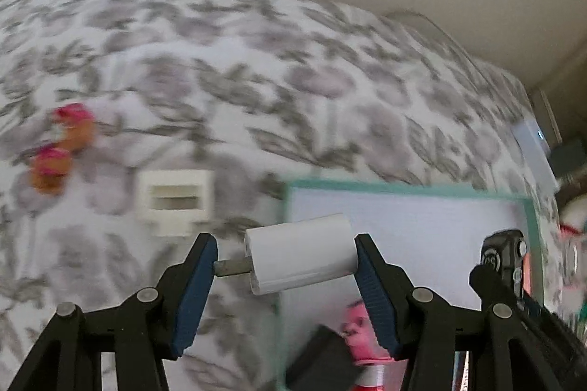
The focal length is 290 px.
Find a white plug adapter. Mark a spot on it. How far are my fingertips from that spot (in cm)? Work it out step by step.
Where the fingertips would meet: pixel (280, 241), depth ≈ 13.1 cm
White plug adapter: pixel (300, 260), depth ≈ 10.5 cm
Forward = object depth − fingertip depth = 10.5 − 13.1 = -2.6 cm
Right of the fingertips ≈ 0.7 cm
Down from the fingertips ≈ 0.1 cm
Distance = √(forward² + right² + down²) = √((-2.6)² + 0.7² + 0.1²) = 2.7 cm
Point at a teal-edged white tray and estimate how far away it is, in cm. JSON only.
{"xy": [404, 189], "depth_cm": 21.6}
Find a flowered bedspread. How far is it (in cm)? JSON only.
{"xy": [189, 79], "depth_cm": 25.1}
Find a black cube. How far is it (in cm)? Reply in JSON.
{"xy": [323, 372], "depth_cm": 14.8}
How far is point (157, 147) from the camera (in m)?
0.215
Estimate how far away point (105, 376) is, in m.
0.141
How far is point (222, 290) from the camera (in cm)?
18.9
